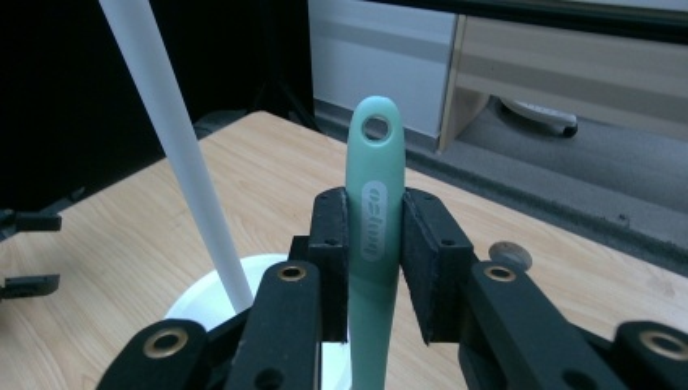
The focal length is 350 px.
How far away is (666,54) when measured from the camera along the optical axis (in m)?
1.014

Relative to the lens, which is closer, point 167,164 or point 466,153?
point 167,164

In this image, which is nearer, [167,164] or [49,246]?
[49,246]

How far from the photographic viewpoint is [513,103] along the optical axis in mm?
1771

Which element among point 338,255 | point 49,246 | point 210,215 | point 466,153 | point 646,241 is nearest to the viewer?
point 338,255

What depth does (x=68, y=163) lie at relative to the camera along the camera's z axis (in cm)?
131.7

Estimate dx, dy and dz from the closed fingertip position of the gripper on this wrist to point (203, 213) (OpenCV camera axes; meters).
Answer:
(-0.098, 0.006, 0.112)

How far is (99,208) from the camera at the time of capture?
518mm

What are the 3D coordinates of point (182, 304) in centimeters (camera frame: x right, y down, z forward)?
(-17.3, 11.8, 37.7)

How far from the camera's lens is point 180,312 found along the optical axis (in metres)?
0.369

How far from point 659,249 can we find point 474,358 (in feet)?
5.084

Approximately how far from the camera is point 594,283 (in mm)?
393

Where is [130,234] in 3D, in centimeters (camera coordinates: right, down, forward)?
(-28.8, 5.4, 47.5)

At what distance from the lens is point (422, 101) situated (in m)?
1.536

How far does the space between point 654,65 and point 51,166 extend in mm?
2023

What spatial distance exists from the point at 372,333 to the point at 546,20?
0.994 m

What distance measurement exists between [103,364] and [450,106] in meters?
1.460

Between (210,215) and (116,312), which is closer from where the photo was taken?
(210,215)

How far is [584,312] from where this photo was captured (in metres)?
0.366

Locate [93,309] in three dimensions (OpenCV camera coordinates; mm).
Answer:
(-278, 128, 389)

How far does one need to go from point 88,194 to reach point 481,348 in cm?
174.2

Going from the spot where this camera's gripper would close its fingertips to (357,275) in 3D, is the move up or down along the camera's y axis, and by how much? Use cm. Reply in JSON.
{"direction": "down", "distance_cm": 1.9}

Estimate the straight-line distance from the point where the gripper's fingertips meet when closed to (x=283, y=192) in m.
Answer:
0.430

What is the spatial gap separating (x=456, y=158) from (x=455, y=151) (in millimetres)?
51

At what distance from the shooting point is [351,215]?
4.09 inches

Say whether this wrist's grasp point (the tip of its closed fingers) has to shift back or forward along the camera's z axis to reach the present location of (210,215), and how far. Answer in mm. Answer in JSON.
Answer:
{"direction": "forward", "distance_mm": 114}

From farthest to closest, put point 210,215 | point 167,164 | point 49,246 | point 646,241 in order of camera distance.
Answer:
1. point 646,241
2. point 167,164
3. point 49,246
4. point 210,215
